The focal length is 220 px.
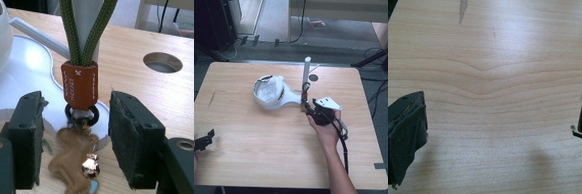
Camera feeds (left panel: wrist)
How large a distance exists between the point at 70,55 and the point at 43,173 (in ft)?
0.326

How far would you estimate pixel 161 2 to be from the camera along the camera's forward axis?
51.77 inches

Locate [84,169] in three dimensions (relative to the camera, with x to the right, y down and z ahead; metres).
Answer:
(-0.010, 0.056, 0.173)

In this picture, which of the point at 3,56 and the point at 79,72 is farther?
the point at 3,56

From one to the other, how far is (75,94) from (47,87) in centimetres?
9.1

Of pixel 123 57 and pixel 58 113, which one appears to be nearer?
pixel 58 113

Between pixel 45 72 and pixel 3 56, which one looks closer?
pixel 3 56

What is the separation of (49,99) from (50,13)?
144.4 cm

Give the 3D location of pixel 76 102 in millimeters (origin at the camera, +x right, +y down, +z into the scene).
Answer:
(-16, 4, 162)

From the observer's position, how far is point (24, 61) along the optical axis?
27.2cm

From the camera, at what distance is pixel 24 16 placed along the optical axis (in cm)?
40.1

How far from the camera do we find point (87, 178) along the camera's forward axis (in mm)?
172

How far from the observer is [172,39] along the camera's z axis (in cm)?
36.8

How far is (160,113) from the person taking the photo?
0.799ft

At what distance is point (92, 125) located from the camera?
0.663 feet

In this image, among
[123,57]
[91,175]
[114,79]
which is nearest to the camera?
[91,175]

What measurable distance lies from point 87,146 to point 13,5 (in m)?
1.358

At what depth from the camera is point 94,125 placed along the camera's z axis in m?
0.203

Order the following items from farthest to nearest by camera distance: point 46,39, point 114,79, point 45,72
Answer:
point 114,79 > point 45,72 > point 46,39

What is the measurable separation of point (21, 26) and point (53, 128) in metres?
0.095

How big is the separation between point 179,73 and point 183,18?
6.328ft

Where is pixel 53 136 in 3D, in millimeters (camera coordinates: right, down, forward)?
(-40, 36, 202)

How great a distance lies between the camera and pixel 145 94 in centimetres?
26.4
